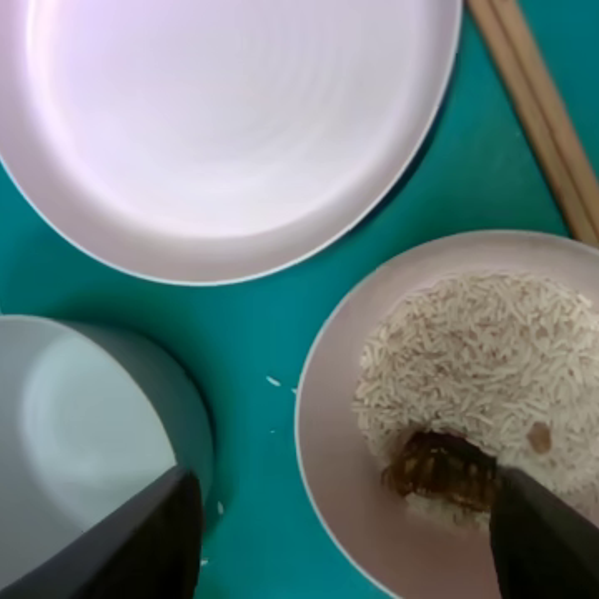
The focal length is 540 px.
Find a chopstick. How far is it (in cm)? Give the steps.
Position in the image: (518, 57)
Endpoints: (531, 141), (572, 123)
Apparent size = sqrt((572 - 531)^2 + (141 - 123)^2) = 45 px
Actual size: about 1.4 cm
Depth = focal length * actual size / apparent size = 540 * 1.4 / 45 = 16.8 cm
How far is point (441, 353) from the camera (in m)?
0.187
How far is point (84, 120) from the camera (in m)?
0.218
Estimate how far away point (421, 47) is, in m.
0.182
